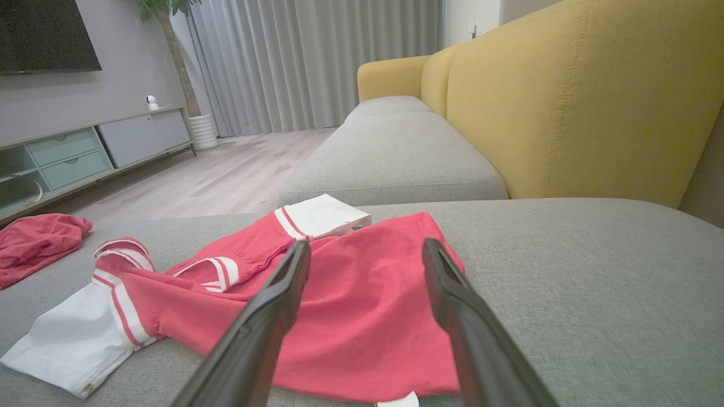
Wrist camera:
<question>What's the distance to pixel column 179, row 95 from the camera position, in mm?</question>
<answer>It's roughly 3117 millimetres from the lens.</answer>
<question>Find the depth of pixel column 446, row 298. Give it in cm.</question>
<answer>That's 8.1 centimetres.</answer>
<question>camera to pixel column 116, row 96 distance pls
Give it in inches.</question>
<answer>Somewhere near 93.6 inches.</answer>
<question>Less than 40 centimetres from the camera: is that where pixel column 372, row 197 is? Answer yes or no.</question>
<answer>No</answer>
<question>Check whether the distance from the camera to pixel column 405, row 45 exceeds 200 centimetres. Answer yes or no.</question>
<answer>Yes</answer>
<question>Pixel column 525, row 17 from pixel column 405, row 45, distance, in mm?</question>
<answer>Estimated: 3030 millimetres.</answer>
